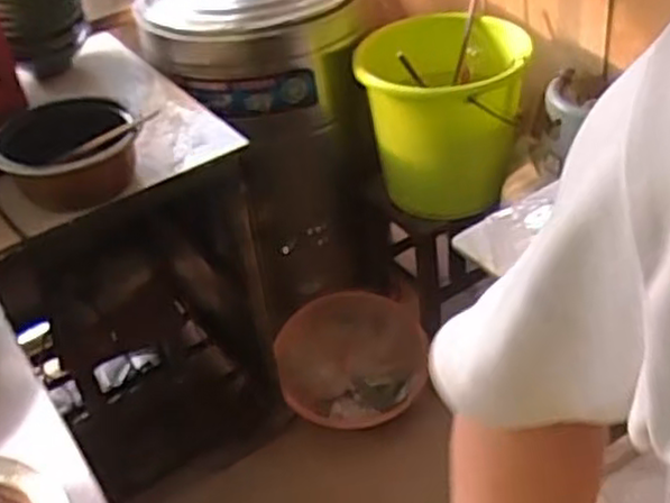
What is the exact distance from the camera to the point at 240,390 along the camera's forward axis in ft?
5.97

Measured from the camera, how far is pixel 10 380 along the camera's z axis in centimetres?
109.9

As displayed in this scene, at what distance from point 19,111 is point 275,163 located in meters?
0.53

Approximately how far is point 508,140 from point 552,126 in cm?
9.5

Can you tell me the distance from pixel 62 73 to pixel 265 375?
2.621ft

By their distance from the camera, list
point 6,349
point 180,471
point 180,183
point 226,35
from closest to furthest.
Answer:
point 6,349 → point 180,183 → point 226,35 → point 180,471

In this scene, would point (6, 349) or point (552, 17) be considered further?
point (552, 17)

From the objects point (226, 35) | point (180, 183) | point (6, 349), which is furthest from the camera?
point (226, 35)

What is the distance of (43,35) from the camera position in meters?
1.65

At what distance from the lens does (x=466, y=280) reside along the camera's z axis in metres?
1.92

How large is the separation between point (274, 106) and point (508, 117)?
0.45 m

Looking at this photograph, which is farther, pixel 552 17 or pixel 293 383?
pixel 293 383

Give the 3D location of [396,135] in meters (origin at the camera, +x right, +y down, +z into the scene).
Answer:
(0.120, -0.227, 1.564)

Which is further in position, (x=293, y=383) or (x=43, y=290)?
(x=293, y=383)

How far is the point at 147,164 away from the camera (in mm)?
1340

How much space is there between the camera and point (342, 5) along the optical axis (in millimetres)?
1598

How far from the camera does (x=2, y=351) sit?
1087mm

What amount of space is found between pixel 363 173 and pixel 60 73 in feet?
2.26

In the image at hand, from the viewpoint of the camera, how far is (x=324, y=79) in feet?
5.27

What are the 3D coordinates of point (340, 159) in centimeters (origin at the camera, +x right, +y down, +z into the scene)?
(1.2, -19.7, 172.3)

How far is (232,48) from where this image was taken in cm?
156.5

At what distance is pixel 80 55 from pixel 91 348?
25.51 inches

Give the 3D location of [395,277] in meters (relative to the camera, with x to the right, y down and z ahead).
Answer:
(0.146, 0.063, 1.926)
